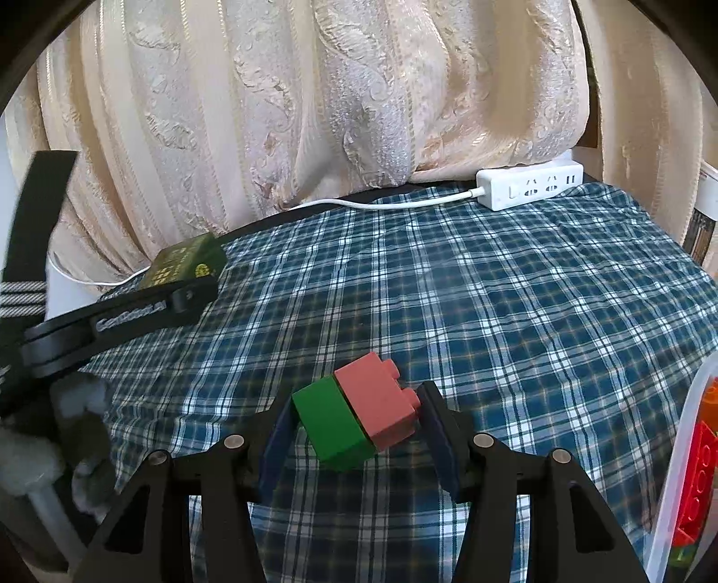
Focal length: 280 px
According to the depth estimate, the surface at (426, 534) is 0.097 m from the camera.
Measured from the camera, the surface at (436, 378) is 0.157 m away.
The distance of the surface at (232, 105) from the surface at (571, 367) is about 0.482 m.
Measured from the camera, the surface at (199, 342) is 0.243 m away.
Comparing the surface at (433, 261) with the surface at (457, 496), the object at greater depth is the surface at (433, 261).
